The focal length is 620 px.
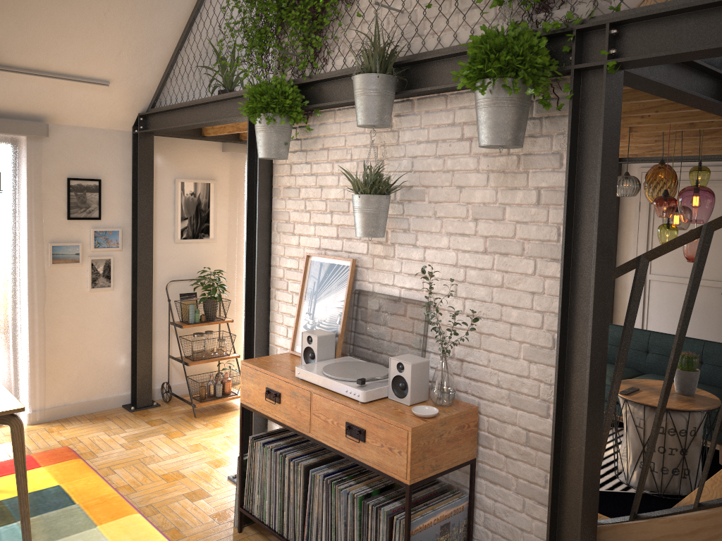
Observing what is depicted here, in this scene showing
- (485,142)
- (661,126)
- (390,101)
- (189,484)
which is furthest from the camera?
(661,126)

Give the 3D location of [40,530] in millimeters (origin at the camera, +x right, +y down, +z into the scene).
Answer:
(-1725, 1545, 3362)

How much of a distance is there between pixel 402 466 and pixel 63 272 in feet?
12.0

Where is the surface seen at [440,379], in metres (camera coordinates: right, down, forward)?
(0.34, 0.58, 2.69)

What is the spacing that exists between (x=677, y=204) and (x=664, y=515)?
8.09 feet

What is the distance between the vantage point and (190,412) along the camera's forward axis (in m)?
5.32

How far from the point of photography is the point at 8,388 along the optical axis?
15.5ft

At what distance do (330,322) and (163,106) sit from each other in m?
2.84

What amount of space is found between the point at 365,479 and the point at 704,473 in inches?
55.3

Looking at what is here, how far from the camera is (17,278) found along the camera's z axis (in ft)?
15.6

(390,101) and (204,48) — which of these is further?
(204,48)

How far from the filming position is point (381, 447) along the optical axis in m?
2.57

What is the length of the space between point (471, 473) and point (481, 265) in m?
0.91

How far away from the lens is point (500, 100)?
91.6 inches

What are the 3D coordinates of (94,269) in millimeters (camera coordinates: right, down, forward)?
(-2200, 211, 5164)

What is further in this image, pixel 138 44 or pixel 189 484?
pixel 138 44

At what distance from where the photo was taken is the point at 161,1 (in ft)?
14.4

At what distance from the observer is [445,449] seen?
259 cm

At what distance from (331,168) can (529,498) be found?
1.93 m

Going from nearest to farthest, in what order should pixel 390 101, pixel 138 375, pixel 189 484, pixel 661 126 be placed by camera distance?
pixel 390 101
pixel 189 484
pixel 661 126
pixel 138 375

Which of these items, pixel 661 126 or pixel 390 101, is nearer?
pixel 390 101

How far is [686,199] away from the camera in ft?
13.5

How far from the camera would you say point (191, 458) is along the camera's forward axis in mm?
4391
